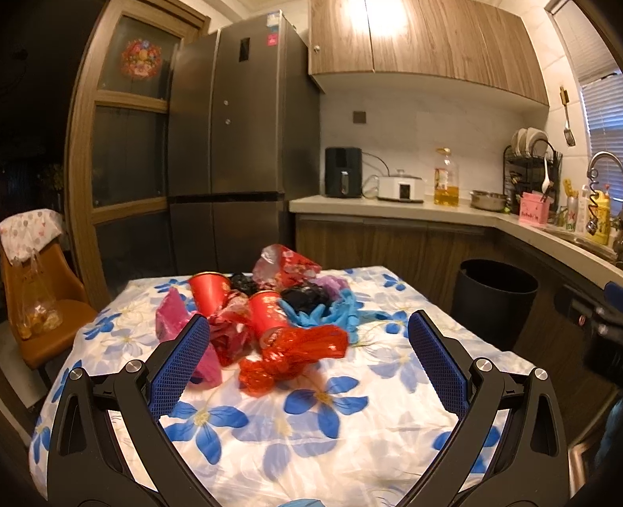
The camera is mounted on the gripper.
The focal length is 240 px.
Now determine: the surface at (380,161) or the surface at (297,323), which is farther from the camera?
The surface at (380,161) is further.
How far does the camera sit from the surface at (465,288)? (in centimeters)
Approximately 43.9cm.
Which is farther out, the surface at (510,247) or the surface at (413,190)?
The surface at (413,190) is further.
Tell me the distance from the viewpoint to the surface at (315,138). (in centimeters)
The surface at (315,138) sits about 140.9cm away.
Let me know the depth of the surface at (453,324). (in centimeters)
It's 41.2cm away.
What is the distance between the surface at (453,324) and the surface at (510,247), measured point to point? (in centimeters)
They're about 63.6cm apart.
